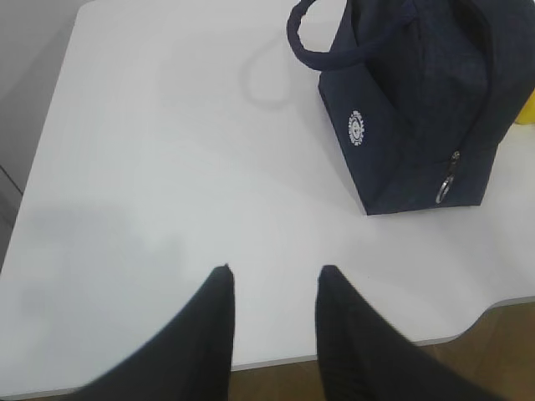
**Question:** Is the small white round logo positioned to the left or right of the gripper in this frame?
**Answer:** right

**Question:** How far forward of the tool tip is the small white round logo, along the tool axis? Give it in mm.
**Answer:** 315 mm

